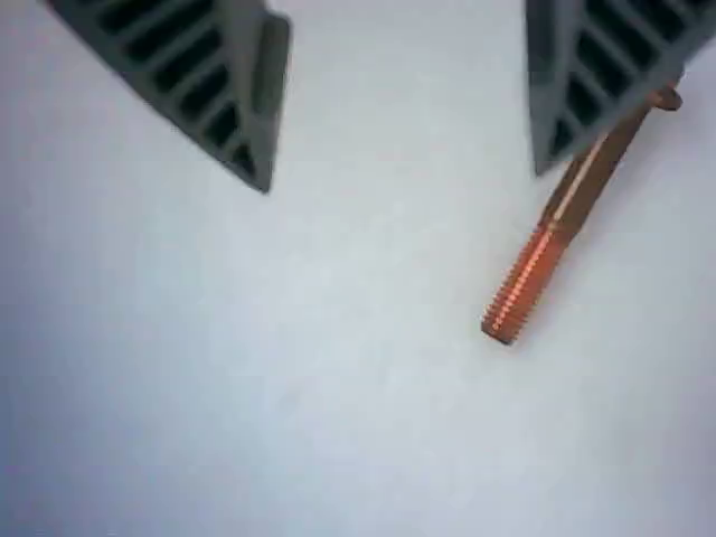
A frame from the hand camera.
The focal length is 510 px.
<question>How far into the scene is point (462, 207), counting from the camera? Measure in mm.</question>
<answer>250mm</answer>
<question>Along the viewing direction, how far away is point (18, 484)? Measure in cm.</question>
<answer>27cm</answer>
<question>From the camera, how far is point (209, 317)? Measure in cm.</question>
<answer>26cm</answer>
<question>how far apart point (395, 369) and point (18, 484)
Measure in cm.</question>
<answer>21cm</answer>
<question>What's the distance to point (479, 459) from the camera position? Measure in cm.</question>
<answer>27cm</answer>
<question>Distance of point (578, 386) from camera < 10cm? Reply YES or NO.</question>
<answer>NO</answer>
